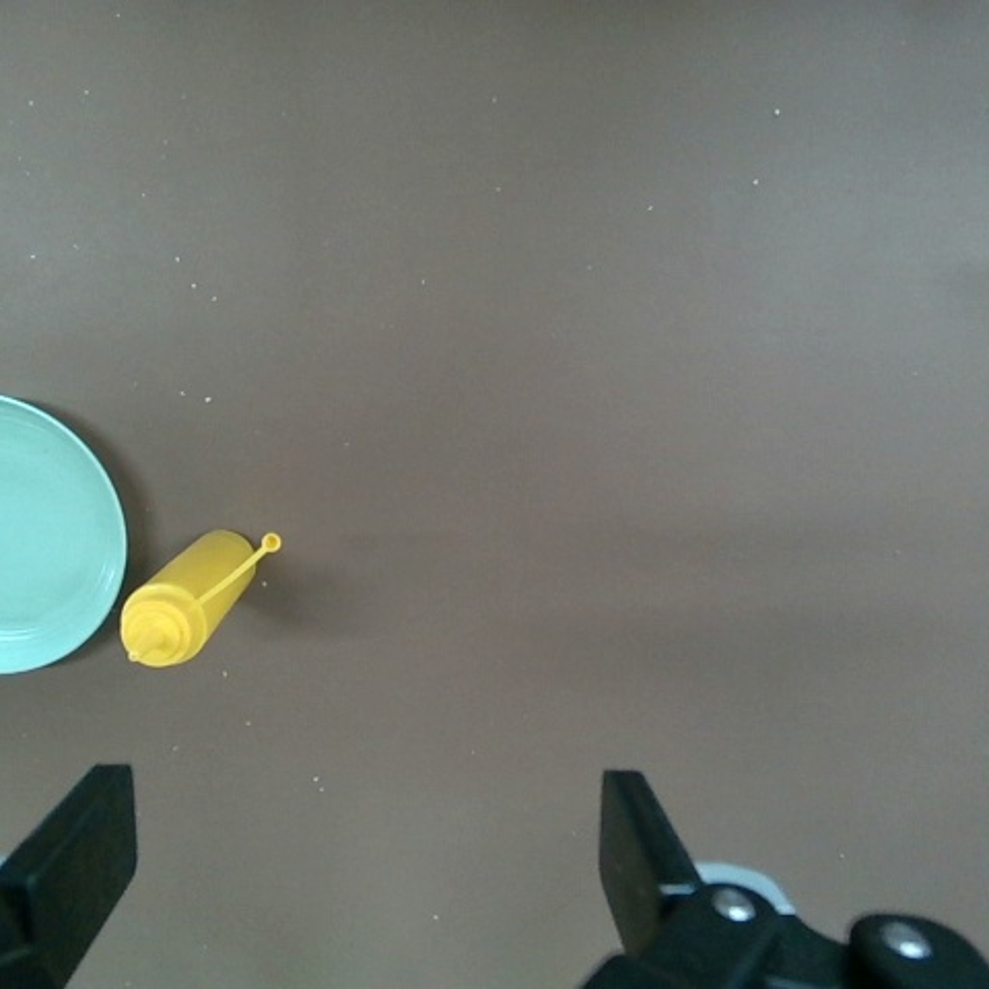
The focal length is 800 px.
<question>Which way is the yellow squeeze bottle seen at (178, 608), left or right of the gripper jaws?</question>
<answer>left</answer>
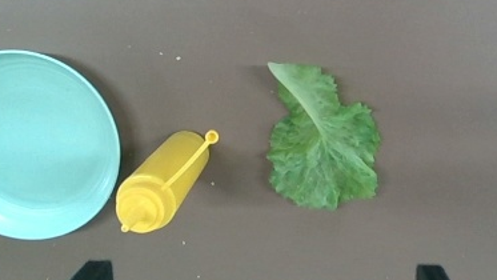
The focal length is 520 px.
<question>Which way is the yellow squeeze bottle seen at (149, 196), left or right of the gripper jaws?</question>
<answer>left</answer>
